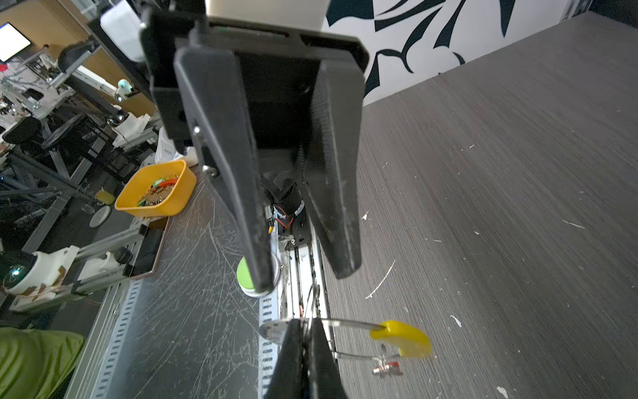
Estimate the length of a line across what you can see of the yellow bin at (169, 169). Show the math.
True size ≈ 25.7 cm
Edges: (117, 198), (195, 183)
Size in the image = √((195 − 117)² + (198 − 183)²) = 79 px
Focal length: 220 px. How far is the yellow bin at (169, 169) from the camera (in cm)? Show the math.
Distance = focal length × true size ÷ size in the image = 220 × 25.7 ÷ 79 = 71.6 cm
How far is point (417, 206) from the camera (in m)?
0.414
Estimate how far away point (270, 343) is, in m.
0.380
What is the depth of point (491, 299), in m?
0.308
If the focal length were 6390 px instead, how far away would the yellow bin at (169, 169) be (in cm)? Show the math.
Distance = focal length × true size ÷ size in the image = 6390 × 25.7 ÷ 79 = 2078.8 cm
